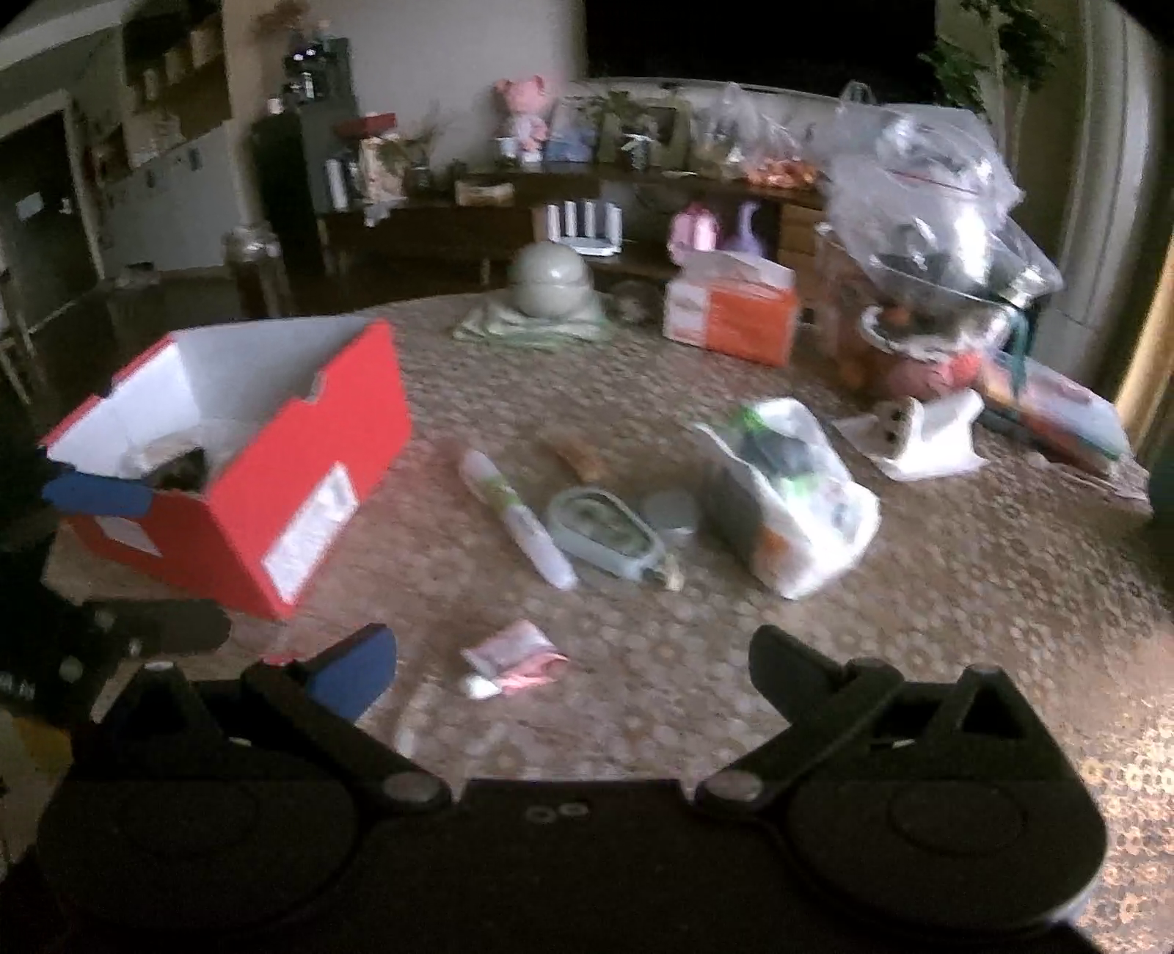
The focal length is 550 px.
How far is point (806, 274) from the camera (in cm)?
144.8
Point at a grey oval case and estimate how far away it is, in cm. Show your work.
Location: (606, 533)
Edge pixels: (548, 505), (665, 559)
Span in the image = √((665 - 548)² + (559 - 505)²) = 129 px
Real span ≈ 8.3 cm
Depth = focal length × real span / span in the image = 550 × 8.3 / 129 = 35.4 cm
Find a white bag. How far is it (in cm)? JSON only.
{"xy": [793, 500], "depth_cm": 28.1}
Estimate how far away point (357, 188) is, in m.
2.03
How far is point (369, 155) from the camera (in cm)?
189.5
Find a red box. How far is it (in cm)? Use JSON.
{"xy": [294, 470], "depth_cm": 30.1}
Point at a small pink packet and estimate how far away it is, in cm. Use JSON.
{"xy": [514, 657], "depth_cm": 26.1}
